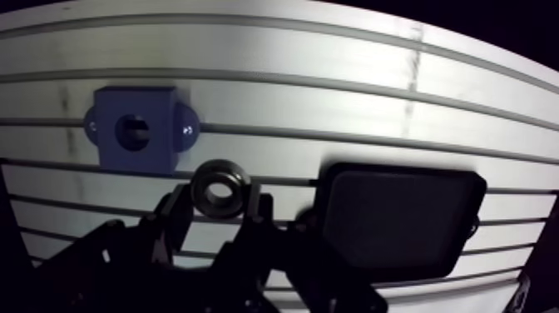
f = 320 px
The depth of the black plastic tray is 344 mm.
